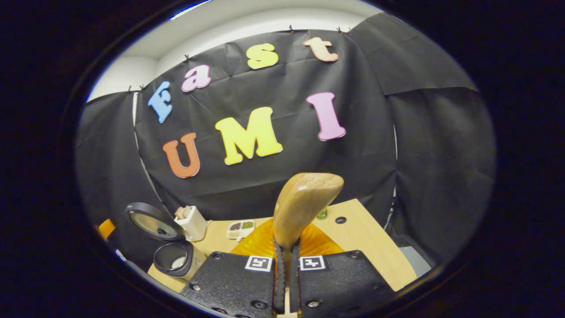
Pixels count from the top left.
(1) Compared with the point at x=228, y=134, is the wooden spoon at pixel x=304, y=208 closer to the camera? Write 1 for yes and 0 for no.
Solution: 1
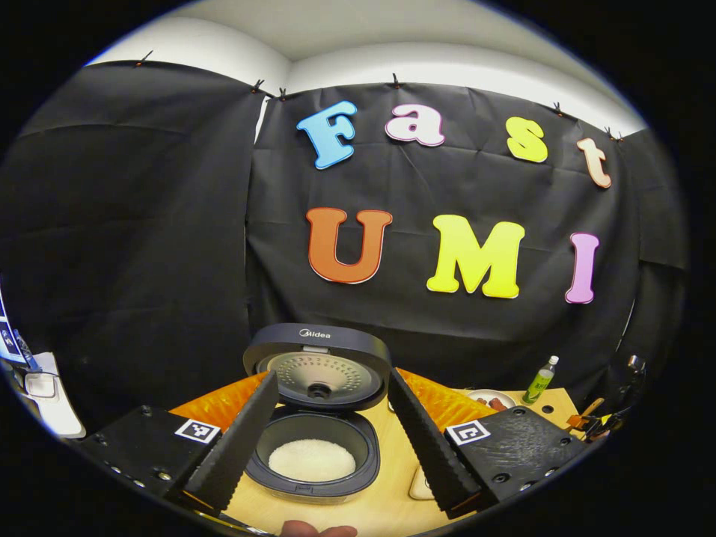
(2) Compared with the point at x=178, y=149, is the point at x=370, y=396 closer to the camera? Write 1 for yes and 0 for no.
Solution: 1
